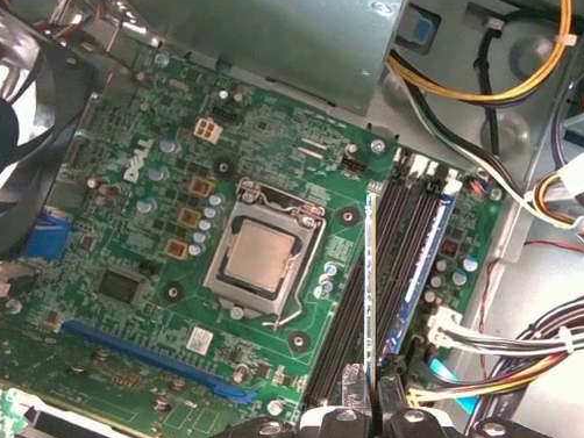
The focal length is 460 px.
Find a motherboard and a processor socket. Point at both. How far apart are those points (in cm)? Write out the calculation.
Motherboard: pixel (196, 306), depth ≈ 25.7 cm
Processor socket: pixel (270, 239), depth ≈ 25.4 cm
Gap across the image ≈ 5.6 cm
Depth gap = 25.7 − 25.4 = 0.3 cm
Straight-line distance = √(gap across the image² + depth gap²) = √(5.6² + 0.3²) = 5.6 cm
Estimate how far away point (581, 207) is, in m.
0.222
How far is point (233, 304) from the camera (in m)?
0.255
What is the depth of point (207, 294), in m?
0.257
